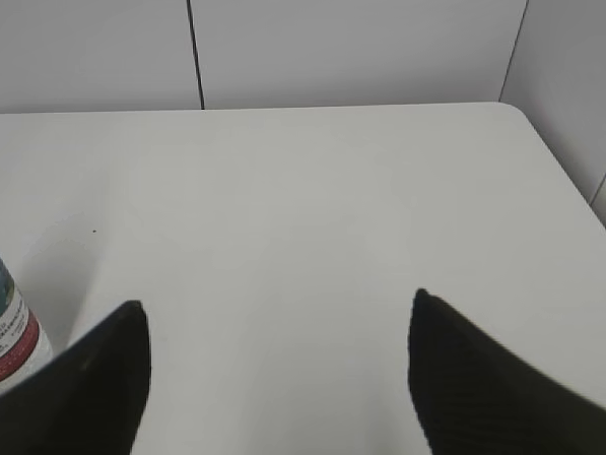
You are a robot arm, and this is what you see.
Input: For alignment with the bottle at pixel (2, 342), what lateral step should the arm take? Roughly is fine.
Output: 16 cm to the left
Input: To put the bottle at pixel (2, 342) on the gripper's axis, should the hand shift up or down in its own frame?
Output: down
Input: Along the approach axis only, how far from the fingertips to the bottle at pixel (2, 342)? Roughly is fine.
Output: ~14 cm
